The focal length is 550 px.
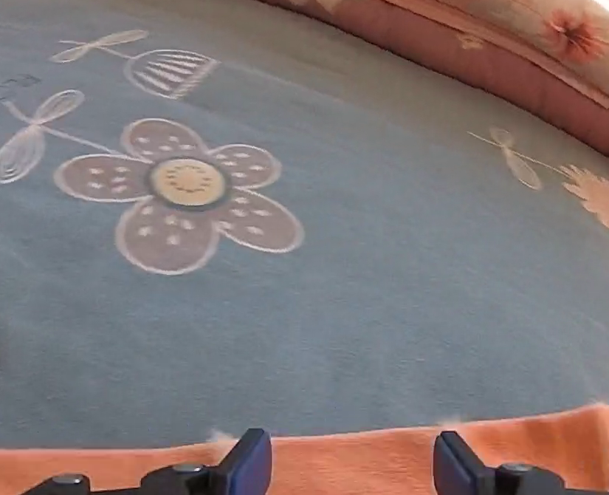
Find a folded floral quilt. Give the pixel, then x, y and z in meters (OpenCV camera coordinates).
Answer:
(506, 29), at (0.266, -0.304, 0.675)

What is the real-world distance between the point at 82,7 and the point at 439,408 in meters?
0.633

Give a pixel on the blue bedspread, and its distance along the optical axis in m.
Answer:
[360,256], 0.366 m

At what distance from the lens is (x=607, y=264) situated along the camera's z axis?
0.456m

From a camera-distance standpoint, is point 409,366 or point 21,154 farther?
point 21,154

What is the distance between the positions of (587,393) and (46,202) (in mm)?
375

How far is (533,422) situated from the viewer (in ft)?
0.905

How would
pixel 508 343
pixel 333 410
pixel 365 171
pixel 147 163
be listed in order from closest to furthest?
pixel 333 410, pixel 508 343, pixel 147 163, pixel 365 171

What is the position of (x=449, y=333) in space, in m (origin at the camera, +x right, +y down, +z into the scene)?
(0.089, 0.052, 0.329)

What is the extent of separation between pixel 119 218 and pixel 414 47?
549 millimetres

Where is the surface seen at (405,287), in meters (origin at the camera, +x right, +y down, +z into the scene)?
(0.065, 0.026, 0.351)

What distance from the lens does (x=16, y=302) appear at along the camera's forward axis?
265 millimetres

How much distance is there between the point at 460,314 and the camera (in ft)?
1.132

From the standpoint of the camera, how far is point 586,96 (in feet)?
2.217

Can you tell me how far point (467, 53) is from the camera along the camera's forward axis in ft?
2.344

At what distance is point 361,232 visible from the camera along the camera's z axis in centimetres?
38.6

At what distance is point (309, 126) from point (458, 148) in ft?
0.533

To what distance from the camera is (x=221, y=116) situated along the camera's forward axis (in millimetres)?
466

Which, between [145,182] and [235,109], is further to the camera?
[235,109]
